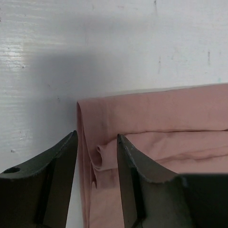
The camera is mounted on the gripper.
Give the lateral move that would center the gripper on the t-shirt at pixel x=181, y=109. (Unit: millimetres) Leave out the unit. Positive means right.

+94

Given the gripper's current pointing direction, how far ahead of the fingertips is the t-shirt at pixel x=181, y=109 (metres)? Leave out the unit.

0.062

